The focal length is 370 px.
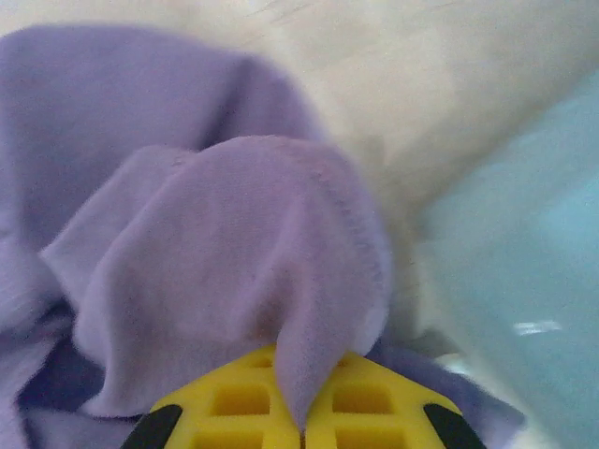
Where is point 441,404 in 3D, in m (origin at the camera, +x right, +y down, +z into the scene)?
(0.025, 0.031, 0.063)

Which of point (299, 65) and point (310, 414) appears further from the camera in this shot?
point (299, 65)

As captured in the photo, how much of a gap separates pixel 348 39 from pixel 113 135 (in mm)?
99

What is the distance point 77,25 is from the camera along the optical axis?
0.499ft

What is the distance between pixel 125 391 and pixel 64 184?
0.085 metres

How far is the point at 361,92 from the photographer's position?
0.141 meters

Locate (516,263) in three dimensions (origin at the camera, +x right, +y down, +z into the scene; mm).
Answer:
(87, 15, 144)

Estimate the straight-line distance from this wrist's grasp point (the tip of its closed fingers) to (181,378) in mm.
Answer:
44

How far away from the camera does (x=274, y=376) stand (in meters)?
0.073

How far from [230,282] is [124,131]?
0.083m

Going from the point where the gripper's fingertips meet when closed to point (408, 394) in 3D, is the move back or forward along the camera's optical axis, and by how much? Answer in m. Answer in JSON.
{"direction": "back", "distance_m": 0.027}

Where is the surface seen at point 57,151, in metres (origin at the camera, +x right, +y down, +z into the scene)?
(-0.094, -0.030, 0.144)

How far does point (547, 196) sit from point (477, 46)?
0.204ft

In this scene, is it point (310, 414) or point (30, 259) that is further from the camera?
point (30, 259)

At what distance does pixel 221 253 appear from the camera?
10.5 cm

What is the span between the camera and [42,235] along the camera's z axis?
0.480 ft

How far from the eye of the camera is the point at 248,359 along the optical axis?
8.1cm

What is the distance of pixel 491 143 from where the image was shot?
138 mm

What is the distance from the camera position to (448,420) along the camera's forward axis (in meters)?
0.058

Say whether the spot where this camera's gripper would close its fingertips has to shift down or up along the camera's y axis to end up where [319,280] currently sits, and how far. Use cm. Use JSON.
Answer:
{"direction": "up", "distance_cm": 2.4}

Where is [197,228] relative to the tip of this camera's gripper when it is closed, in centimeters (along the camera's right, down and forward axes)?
(-3.0, -3.4, 1.4)

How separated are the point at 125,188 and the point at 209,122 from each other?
40 mm

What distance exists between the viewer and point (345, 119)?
144 millimetres

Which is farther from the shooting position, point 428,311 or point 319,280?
point 428,311

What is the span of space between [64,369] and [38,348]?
0.014 metres
